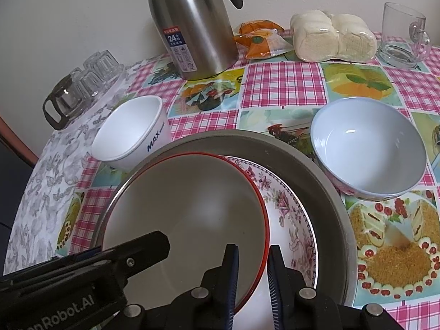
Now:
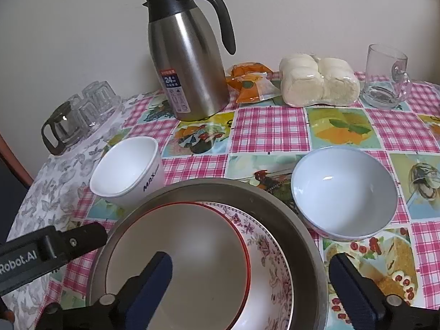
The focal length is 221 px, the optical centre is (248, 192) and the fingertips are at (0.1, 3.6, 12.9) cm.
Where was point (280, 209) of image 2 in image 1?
[300, 160]
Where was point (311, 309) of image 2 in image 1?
[337, 278]
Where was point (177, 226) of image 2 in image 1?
[185, 183]
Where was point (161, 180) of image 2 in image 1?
[167, 139]
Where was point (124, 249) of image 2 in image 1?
[125, 211]
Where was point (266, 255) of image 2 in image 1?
[285, 213]
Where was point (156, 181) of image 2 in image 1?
[161, 140]
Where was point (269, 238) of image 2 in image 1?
[288, 194]
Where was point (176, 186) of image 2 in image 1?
[183, 140]
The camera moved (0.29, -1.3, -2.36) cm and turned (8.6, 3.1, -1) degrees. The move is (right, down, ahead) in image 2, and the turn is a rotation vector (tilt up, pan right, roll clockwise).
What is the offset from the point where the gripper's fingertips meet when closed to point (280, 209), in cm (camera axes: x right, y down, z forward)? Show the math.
Same point in image 1: (300, 160)
Lens distortion: small
Without the rotation = (300, 160) rotated by (-8.6, -3.1, 1) degrees = (287, 194)
Parallax in y = 194 − 209 = -15 px
Pixels from centre = 194 − 192 = 2 px
Depth = (focal length × move down − pixels from centre × move ahead) ÷ parallax = (221 × (-1.3) − 2 × (-2.36)) ÷ (-15) = (-287.3 − (-4.72)) ÷ (-15) = -282.58 ÷ (-15) = 18.8 cm
Right of the camera = (x − centre x) × depth ÷ focal length = (280 − 248) × 18.8 ÷ 221 = 2.7 cm
Down from the camera = (y − centre y) × depth ÷ focal length = (209 − 192) × 18.8 ÷ 221 = 1.4 cm
From the fingertips = (right, down, depth) − fingertips = (2.7, 1.4, 18.8) − (0.1, 3.6, 12.9) = (2.6, -2.2, 5.9) cm
If I closed now, would that point be between the fingertips? no
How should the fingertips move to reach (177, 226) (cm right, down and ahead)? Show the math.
Same point in image 1: (185, 183)
Lens distortion: too large to triangulate
Estimated depth ≈ 16.8 cm
Right of the camera ≈ -5.6 cm
Down from the camera ≈ 2.7 cm
From the fingertips = (right, down, depth) − fingertips = (-5.6, 2.7, 16.8) − (0.1, 3.6, 12.9) = (-5.7, -0.9, 3.9) cm
If I closed now, would that point be between the fingertips? no
